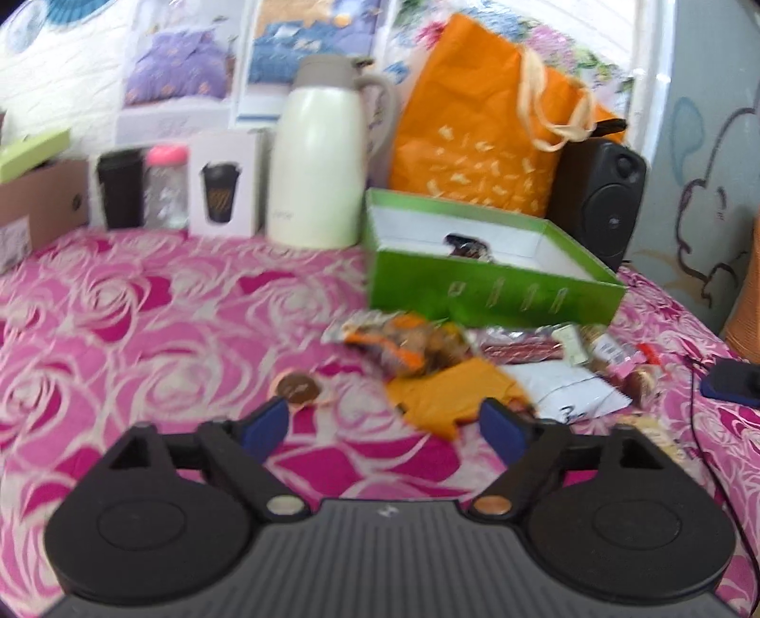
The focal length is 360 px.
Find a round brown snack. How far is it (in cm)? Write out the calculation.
Position in the image: (296, 388)
Endpoints: (281, 378), (315, 399)
Size in pixels = sqrt((315 - 281)^2 + (399 - 378)^2) = 40 px
Actual size: about 2.6 cm
Distance from the camera = focal length * actual size / size in pixels = 360 * 2.6 / 40 = 23.4 cm
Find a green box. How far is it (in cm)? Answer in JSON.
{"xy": [489, 289], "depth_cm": 30.8}
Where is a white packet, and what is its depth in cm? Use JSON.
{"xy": [568, 392], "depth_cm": 24.0}
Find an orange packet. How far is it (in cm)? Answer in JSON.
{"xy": [449, 395], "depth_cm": 22.4}
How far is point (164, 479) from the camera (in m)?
0.060
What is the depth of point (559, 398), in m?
0.235
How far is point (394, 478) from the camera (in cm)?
17.7
